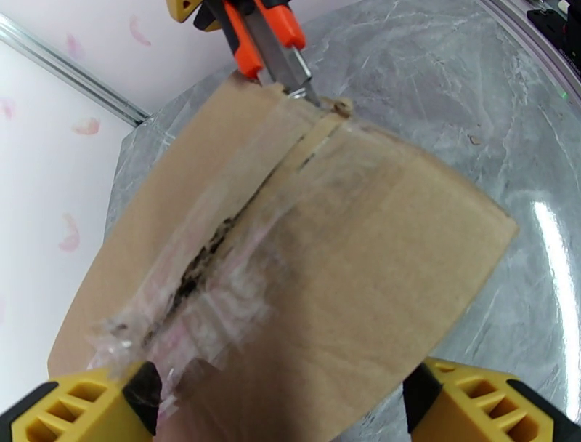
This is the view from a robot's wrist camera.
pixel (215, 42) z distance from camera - 0.485 m
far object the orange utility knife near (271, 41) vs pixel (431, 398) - the orange utility knife near (271, 41)
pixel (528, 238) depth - 0.174 m
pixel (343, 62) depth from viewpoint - 0.325 m
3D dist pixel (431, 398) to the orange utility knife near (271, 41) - 0.138 m
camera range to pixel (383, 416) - 0.189 m
